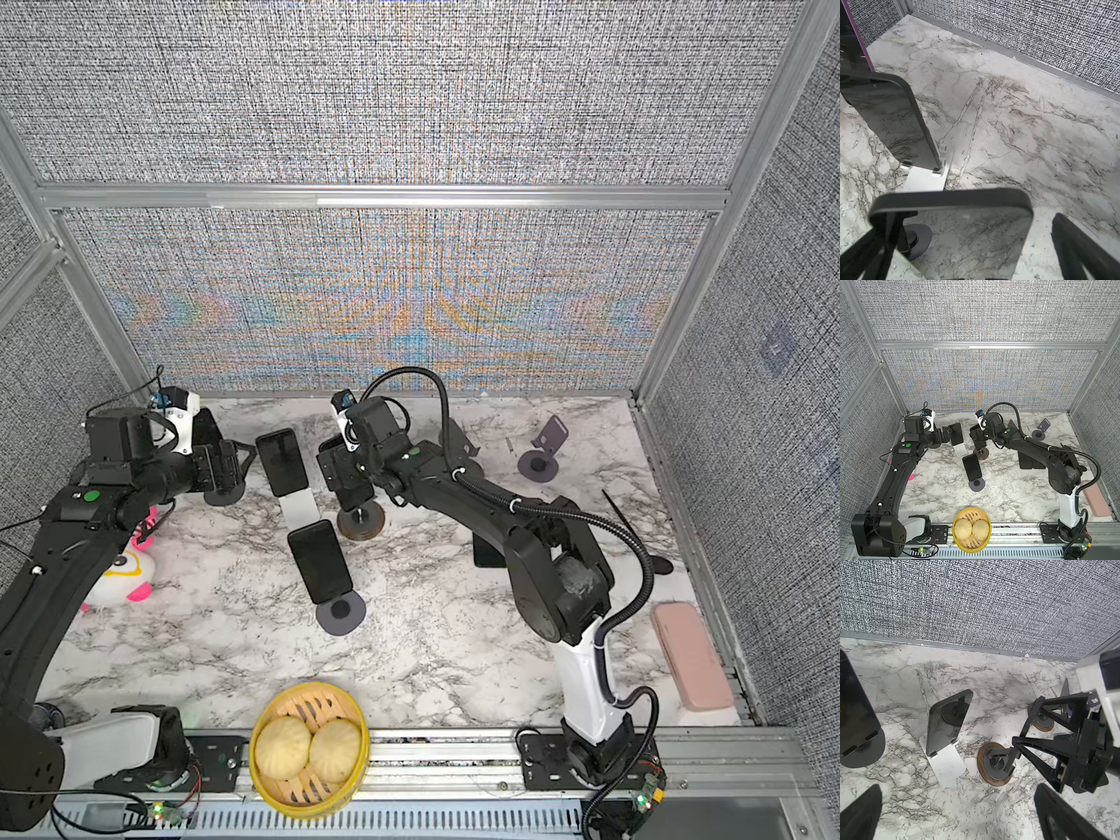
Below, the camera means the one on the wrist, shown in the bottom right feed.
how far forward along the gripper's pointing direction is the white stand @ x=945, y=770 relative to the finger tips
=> 174 mm along the approach axis.
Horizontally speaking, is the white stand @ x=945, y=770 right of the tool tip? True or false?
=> False.
